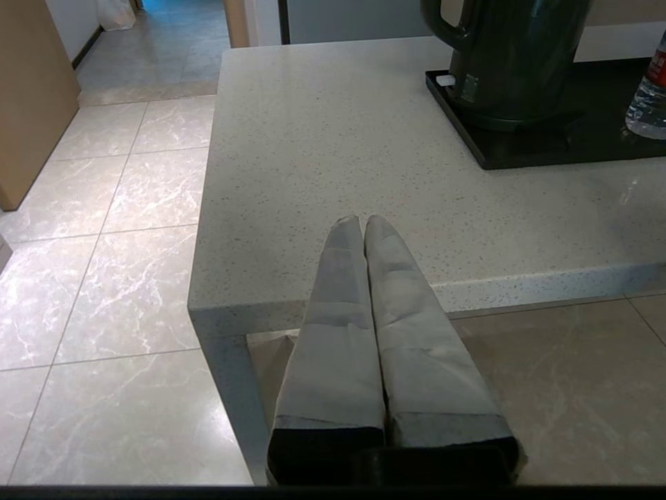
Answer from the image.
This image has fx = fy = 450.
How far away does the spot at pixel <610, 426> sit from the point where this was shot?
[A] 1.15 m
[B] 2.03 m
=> [A] 1.15 m
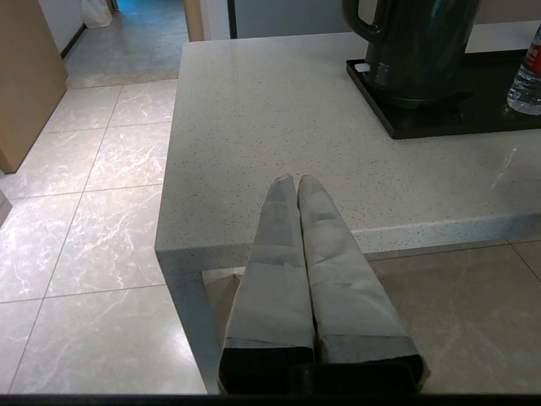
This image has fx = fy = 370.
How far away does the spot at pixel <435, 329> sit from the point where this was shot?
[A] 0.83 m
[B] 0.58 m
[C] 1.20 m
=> [C] 1.20 m
